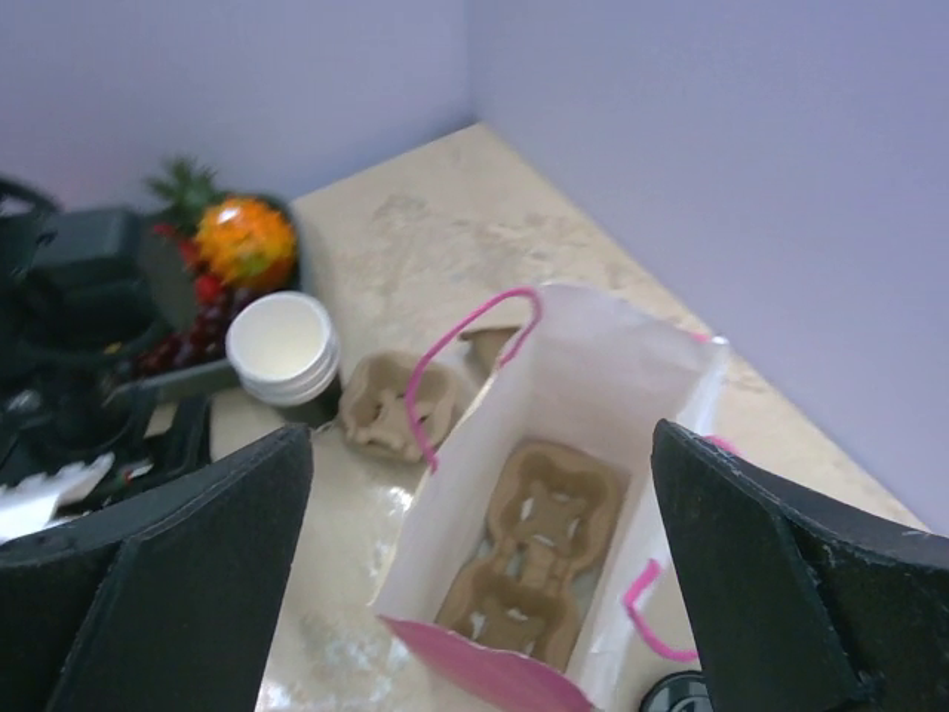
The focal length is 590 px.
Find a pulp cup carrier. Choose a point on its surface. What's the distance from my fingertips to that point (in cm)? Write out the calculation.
Where the fingertips would meet: pixel (480, 435), depth ≈ 14.9 cm
Pulp cup carrier: pixel (536, 549), depth ≈ 50.3 cm
Forward = object depth - fingertip depth = 50.3 - 14.9 = 35.4 cm
Right of the fingertips ≈ 4.4 cm
Down from the fingertips ≈ 14.1 cm
Straight-line distance = √(forward² + right² + down²) = √(35.4² + 4.4² + 14.1²) = 38.4 cm
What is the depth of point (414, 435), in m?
0.56
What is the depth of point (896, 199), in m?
0.43
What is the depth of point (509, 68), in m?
0.76
